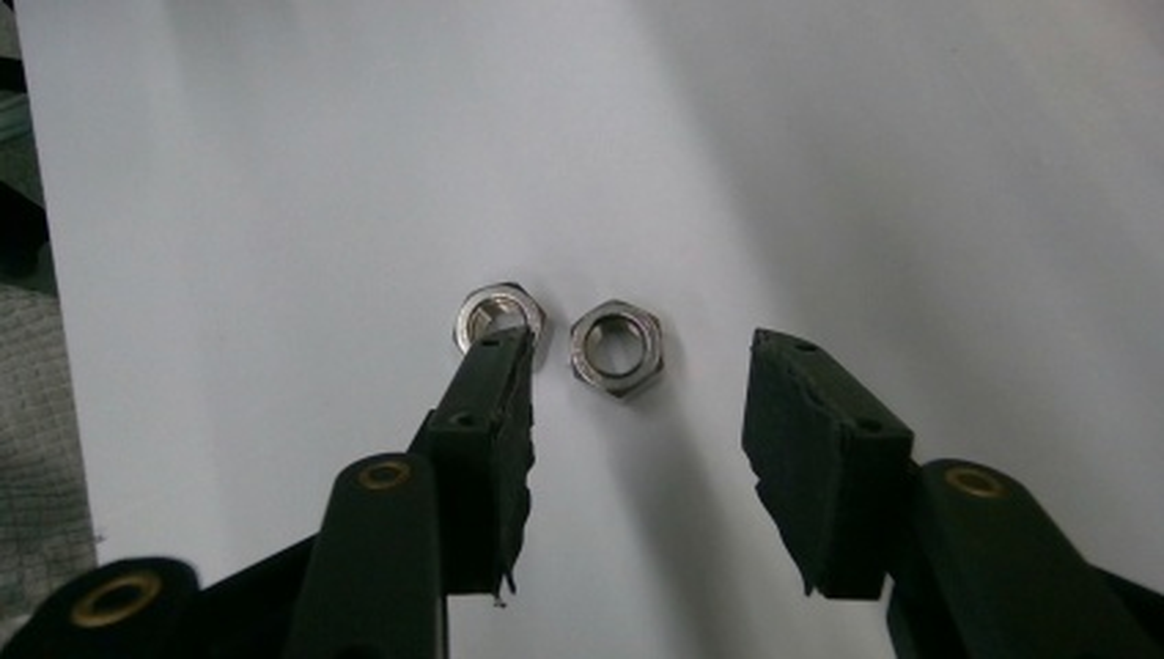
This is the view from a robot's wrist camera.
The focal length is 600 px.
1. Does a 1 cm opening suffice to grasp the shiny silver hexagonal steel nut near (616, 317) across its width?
no
